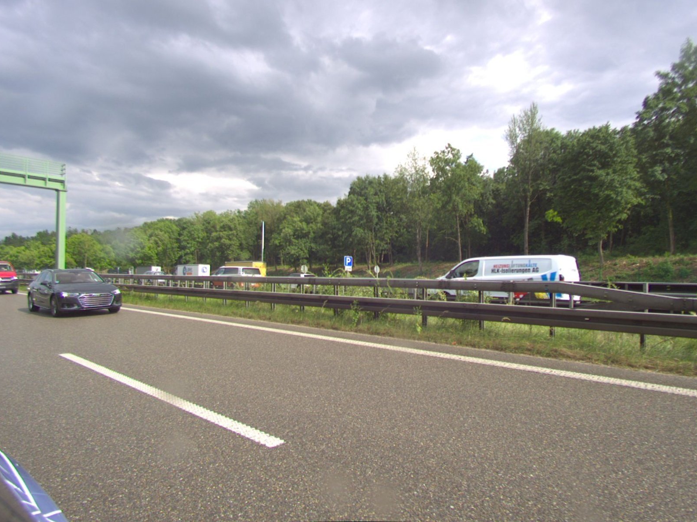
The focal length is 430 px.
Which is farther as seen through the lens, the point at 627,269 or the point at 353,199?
the point at 353,199

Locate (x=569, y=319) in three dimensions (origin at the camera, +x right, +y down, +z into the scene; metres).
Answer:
(3.57, 0.93, 6.90)

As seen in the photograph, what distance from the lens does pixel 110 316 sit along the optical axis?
539 inches

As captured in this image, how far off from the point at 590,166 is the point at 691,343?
33362mm

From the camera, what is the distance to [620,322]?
640 centimetres

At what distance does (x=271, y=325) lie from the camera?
447 inches

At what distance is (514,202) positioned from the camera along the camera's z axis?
55766mm

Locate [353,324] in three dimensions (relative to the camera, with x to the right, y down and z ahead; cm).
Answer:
(12, 145, 1019)

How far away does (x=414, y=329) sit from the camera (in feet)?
28.3

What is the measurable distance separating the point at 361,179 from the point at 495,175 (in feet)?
74.6

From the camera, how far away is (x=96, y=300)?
1429 cm

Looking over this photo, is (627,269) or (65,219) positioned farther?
(65,219)

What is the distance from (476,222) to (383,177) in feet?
69.0

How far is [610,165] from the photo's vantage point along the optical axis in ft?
110

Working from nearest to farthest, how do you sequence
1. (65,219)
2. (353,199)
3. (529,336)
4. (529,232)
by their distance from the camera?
(529,336) → (65,219) → (529,232) → (353,199)

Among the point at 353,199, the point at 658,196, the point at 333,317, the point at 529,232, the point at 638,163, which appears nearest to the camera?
the point at 333,317

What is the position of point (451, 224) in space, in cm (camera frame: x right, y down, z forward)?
(1430, -495, 5949)

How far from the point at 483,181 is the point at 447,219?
18.6 meters

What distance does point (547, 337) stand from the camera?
24.1ft

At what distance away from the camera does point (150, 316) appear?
44.1 ft

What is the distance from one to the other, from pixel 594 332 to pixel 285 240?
228ft

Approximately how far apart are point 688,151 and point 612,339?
4270 centimetres

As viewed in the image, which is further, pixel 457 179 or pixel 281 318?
pixel 457 179
